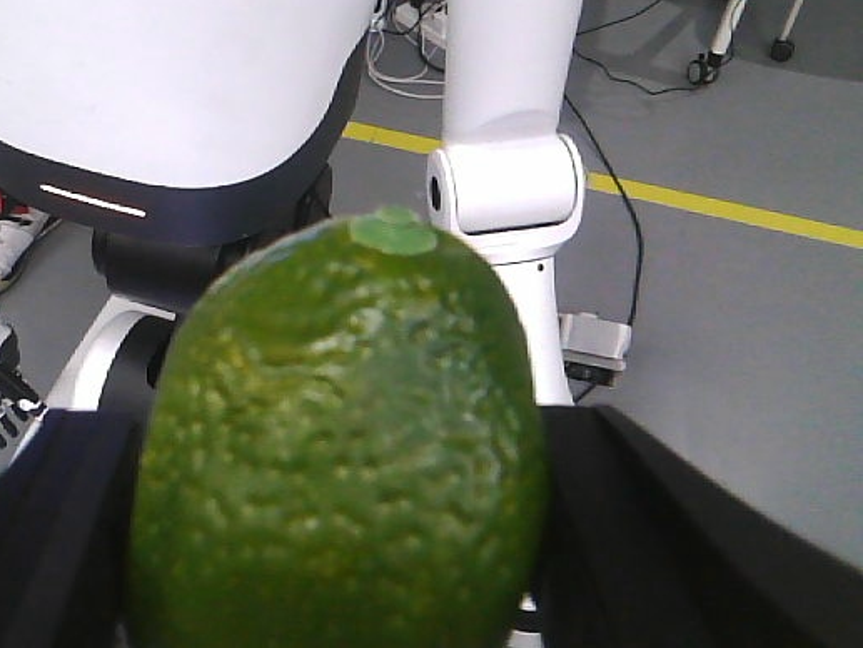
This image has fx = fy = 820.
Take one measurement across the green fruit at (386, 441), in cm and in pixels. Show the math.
True span ~ 4.7 cm
Edge pixels: (149, 441), (541, 441)
Span in the image = 541 - 149 = 392 px
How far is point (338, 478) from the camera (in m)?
0.09
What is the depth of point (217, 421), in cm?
9.6
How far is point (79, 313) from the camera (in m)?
1.55
